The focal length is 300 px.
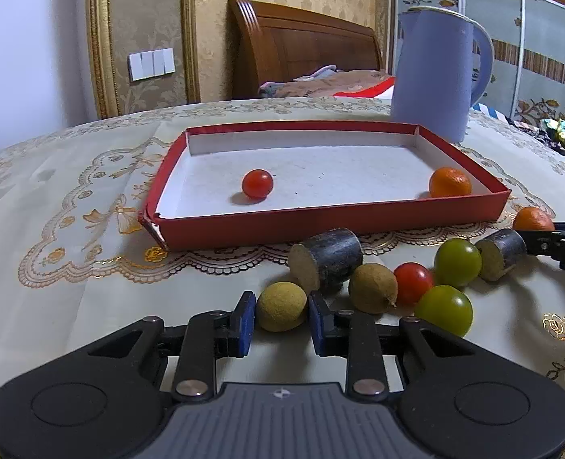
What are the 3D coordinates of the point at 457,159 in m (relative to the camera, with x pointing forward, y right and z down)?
(0.307, 0.207, -0.082)

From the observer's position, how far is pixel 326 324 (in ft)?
0.351

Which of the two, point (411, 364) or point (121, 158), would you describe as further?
point (121, 158)

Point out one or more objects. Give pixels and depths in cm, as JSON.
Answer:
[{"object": "mandarin", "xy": [449, 182], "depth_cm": 24.8}, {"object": "wooden headboard", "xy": [303, 59], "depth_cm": 138.2}, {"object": "red cherry tomato", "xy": [258, 183], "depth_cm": 25.6}, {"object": "yellow-brown longan", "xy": [281, 311], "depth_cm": 14.2}, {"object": "tray", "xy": [324, 222], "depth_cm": 20.6}]

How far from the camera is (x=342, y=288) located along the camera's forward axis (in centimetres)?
18.3

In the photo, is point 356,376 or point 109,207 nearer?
point 356,376

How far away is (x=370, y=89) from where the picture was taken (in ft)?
4.520

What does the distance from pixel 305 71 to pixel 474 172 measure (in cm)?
135.8

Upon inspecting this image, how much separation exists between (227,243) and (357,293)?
3.69 inches

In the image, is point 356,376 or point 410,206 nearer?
point 356,376

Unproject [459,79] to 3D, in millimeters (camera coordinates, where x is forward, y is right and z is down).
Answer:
(392, 292, -246)

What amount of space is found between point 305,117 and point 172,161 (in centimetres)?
29.0

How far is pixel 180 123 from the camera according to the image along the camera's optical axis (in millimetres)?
463

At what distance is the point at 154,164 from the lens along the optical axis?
32.3cm

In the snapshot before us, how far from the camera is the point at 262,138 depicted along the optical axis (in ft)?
1.162

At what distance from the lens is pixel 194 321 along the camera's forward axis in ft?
0.305

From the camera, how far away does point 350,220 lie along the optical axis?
0.210 metres

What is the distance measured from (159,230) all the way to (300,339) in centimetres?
11.2
